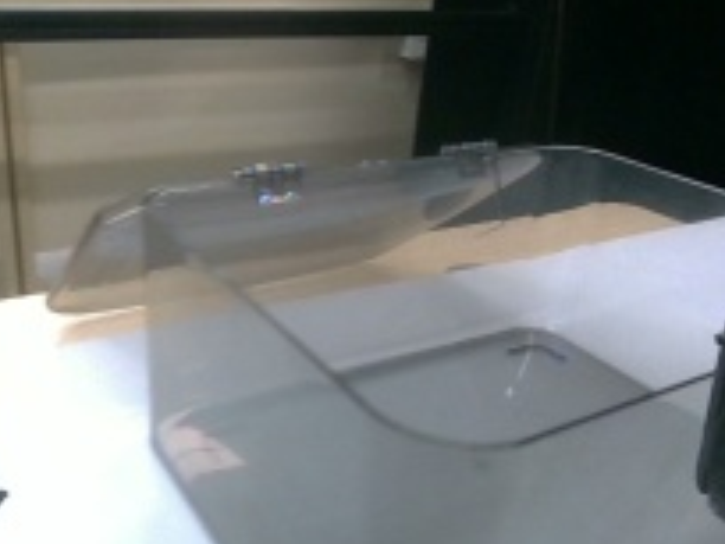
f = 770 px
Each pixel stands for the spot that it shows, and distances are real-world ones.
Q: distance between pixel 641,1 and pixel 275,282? About 128.7 cm
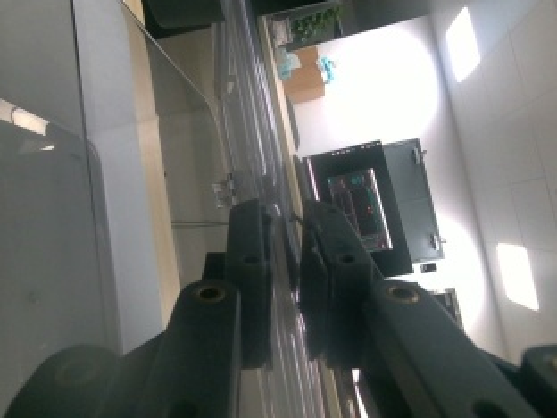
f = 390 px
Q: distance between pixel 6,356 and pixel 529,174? About 365.4 cm
